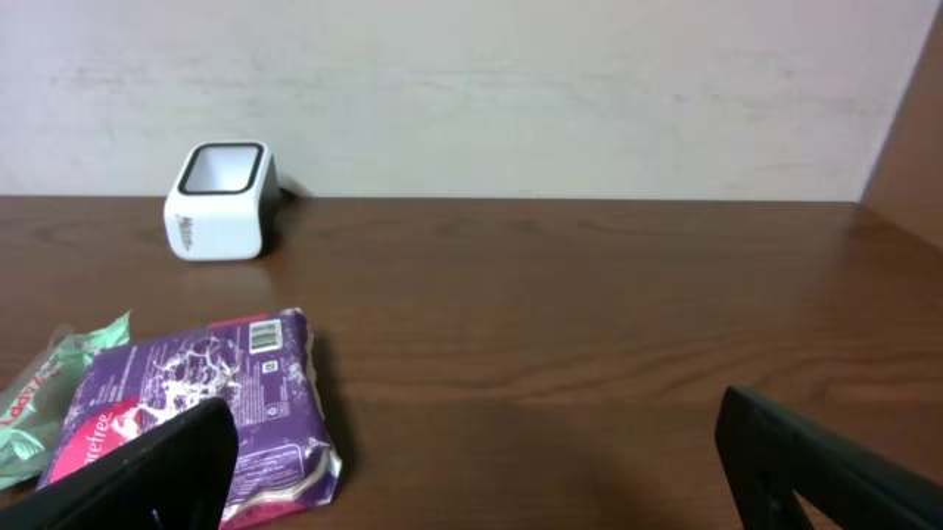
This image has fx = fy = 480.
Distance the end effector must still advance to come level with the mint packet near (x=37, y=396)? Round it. around 13 cm
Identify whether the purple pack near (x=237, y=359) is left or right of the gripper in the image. left
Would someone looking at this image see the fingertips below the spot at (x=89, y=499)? no
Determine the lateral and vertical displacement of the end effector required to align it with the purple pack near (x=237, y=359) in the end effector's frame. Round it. 13 cm to the left; 9 cm down
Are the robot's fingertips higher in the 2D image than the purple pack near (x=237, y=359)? no
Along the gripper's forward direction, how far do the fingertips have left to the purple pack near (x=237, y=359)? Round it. around 15 cm
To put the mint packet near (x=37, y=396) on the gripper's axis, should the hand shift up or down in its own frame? down
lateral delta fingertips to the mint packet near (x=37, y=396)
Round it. 23 cm to the left
